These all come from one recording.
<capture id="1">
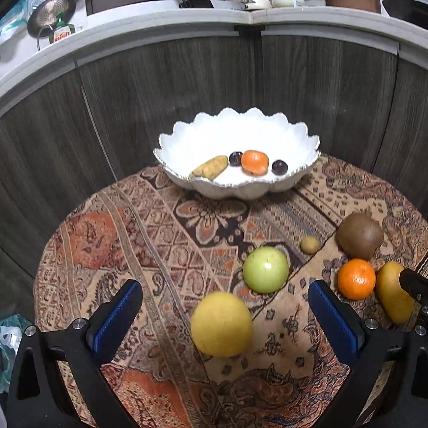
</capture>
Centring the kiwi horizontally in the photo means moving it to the left.
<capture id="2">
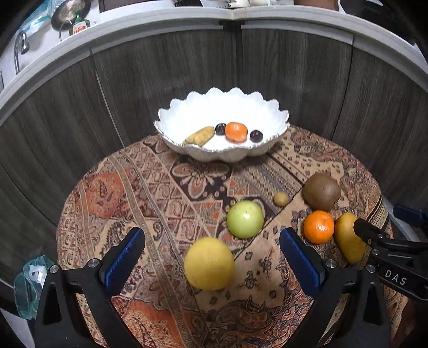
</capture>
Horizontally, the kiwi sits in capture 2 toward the right.
